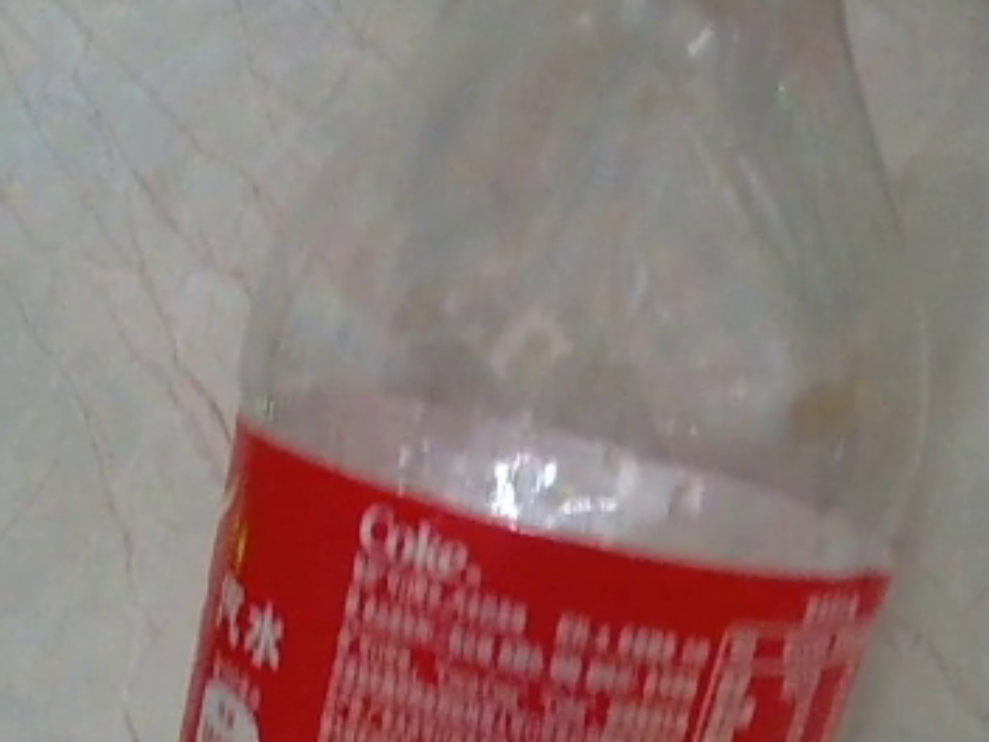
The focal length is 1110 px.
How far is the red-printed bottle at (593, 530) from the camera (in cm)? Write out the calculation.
Actual span ≈ 5.6 cm
Opposite edges: (233, 469), (887, 580)
Span in pixels = sqrt((887 - 233)^2 + (580 - 469)^2) = 663 px
Distance from the camera = focal length * actual span / span in pixels = 1110 * 5.6 / 663 = 9.4 cm
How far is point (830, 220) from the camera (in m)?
0.120
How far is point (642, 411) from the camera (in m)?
0.088
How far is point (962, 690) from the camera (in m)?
0.126
